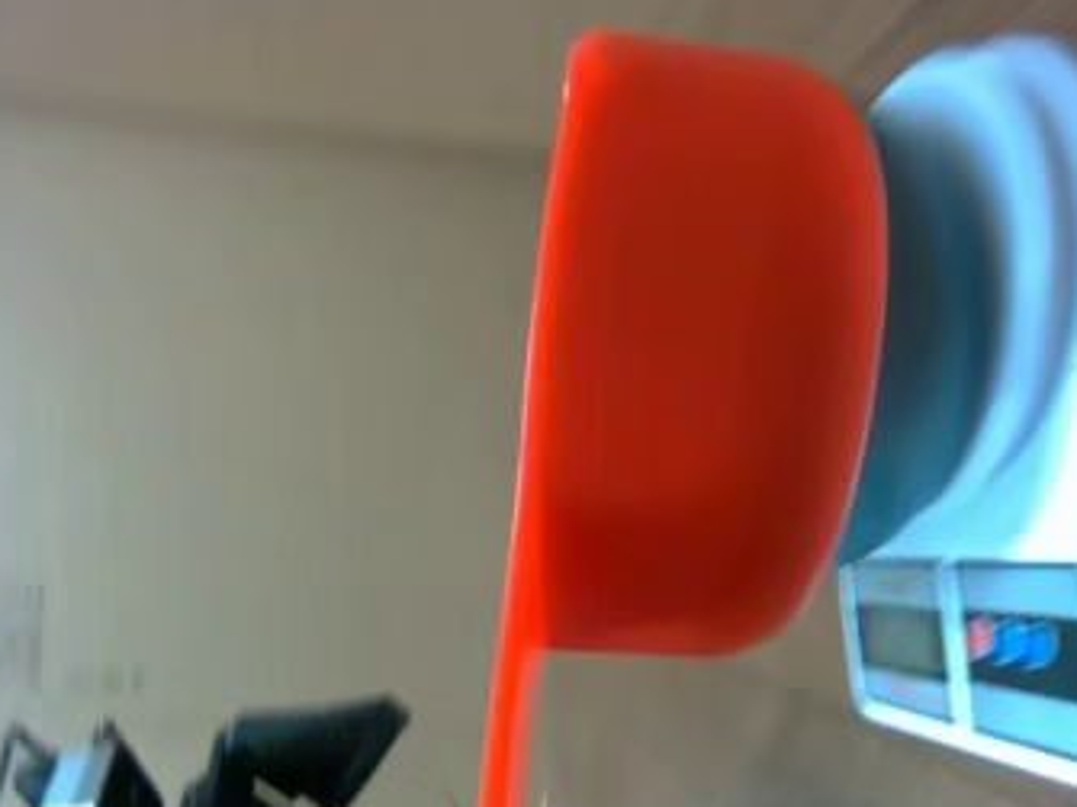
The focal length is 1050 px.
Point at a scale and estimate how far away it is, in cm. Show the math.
Pixel: (1004, 561)
Opposite edges: (997, 40), (1005, 763)
Size in pixels = √((1005 − 997)² + (763 − 40)²) = 723 px
Physical size ≈ 21.5 cm
Distance from the camera = focal length × physical size ÷ size in pixels = 1050 × 21.5 ÷ 723 = 31.2 cm
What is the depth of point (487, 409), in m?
1.108
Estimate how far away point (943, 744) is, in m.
0.378
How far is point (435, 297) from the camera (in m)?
1.100
